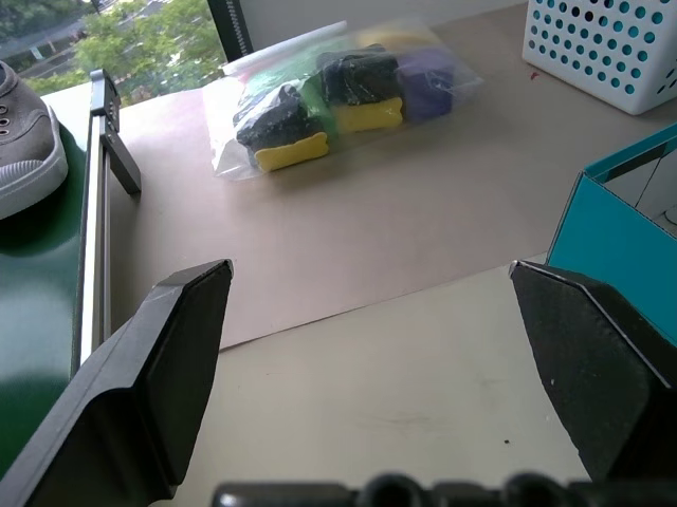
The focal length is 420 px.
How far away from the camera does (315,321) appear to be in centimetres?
26.3

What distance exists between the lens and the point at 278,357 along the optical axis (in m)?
0.249

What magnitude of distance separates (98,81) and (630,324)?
1.479 ft

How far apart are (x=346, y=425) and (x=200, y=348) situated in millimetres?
157

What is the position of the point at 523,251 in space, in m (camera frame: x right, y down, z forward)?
(0.129, -0.002, 0.290)

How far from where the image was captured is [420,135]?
392 mm

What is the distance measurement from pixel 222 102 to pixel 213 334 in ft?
1.265

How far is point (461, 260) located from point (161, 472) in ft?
0.804

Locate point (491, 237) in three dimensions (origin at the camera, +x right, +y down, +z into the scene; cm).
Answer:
(11.0, -1.3, 30.0)

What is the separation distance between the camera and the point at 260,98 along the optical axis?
37.3 centimetres

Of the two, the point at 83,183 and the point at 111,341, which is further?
the point at 83,183

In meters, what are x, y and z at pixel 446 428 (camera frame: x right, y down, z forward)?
(0.054, 0.087, 0.207)

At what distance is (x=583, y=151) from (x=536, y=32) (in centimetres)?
16.1

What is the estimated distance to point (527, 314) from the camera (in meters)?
0.098

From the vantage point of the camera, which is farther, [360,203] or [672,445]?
[360,203]

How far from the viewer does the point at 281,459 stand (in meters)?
0.208

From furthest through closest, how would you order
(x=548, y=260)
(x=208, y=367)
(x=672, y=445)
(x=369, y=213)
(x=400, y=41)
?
(x=400, y=41) > (x=369, y=213) > (x=548, y=260) > (x=208, y=367) > (x=672, y=445)

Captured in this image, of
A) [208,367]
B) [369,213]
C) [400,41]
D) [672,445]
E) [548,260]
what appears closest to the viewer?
[672,445]

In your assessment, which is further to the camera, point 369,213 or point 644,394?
point 369,213

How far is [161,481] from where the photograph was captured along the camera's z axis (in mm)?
68

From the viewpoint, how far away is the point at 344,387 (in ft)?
0.757

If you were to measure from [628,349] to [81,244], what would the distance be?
0.279m

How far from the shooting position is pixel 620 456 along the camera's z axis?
2.56 inches
